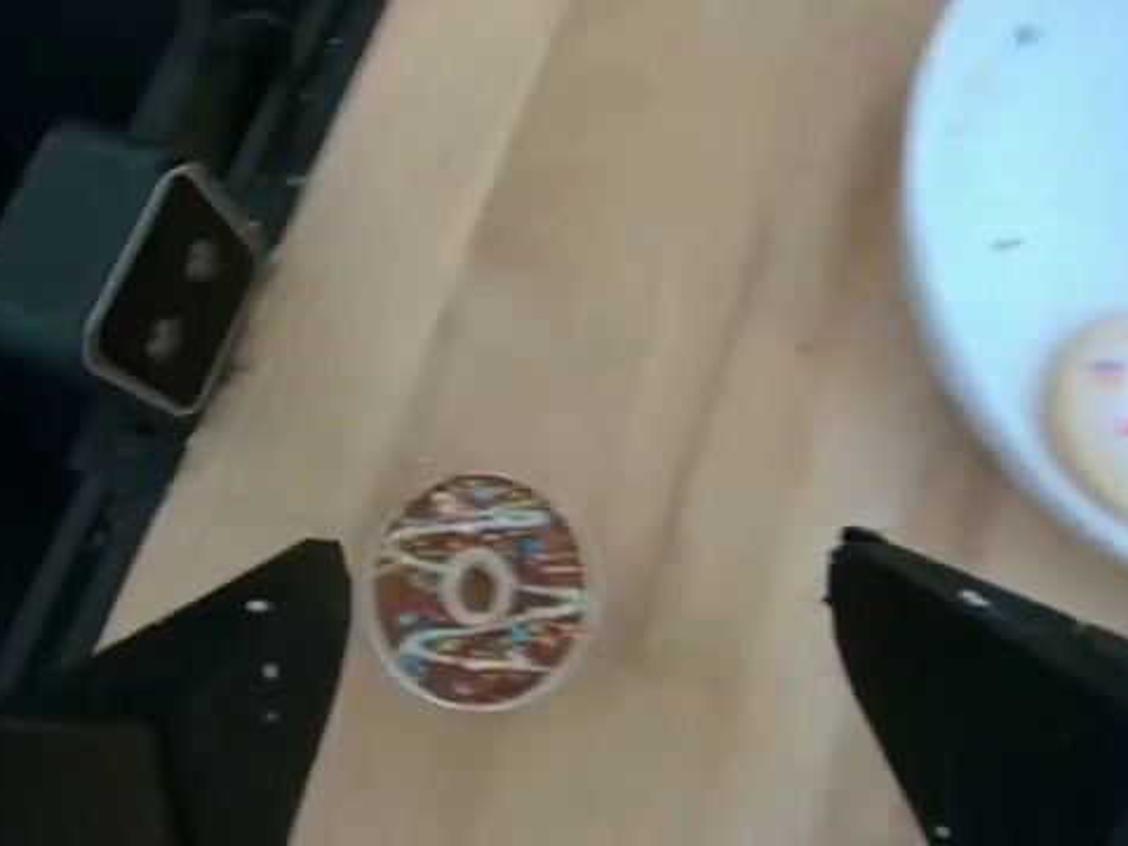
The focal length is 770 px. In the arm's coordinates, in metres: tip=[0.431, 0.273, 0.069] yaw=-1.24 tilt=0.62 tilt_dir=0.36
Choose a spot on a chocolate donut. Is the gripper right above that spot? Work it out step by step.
Chocolate donut: at (478, 579)
Spot straight below the gripper: (572, 579)
Offset right in the picture ≈ -0.019 m
Offset up in the picture ≈ 0.000 m
Picture right, in the arm's axes = (cos(yaw), sin(yaw)) = (cos(-1.24), sin(-1.24)) = (0.325, -0.946)
Picture up, in the arm's axes = (-sin(yaw), cos(yaw)) = (0.946, 0.325)
Move = offset right × picture right + offset up × picture up = -0.019 × (0.325, -0.946) + 0.000 × (0.946, 0.325) = (-0.006, 0.018) m
New position = tip + move = (0.431, 0.273) + (-0.006, 0.018) = (0.425, 0.291) m
Length of the move = √((-0.006)² + 0.018²) = 0.019 m
Lined up (within 0.02 m)? 0.019 < 0.02, so yes
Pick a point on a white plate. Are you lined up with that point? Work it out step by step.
White plate: at (1084, 219)
Spot straight below the gripper: (572, 579)
Offset right in the picture ≈ 0.128 m
Offset up in the picture ≈ 0.087 m
Picture right, in the arm's axes = (cos(yaw), sin(yaw)) = (cos(-1.24), sin(-1.24)) = (0.325, -0.946)
Picture up, in the arm's axes = (-sin(yaw), cos(yaw)) = (0.946, 0.325)
Move = offset right × picture right + offset up × picture up = 0.128 × (0.325, -0.946) + 0.087 × (0.946, 0.325) = (0.124, -0.093) m
New position = tip + move = (0.431, 0.273) + (0.124, -0.093) = (0.555, 0.180) m
Length of the move = √(0.124² + (-0.093)²) = 0.155 m
Lined up (within 0.02 m)? 0.155 ≥ 0.02, so no
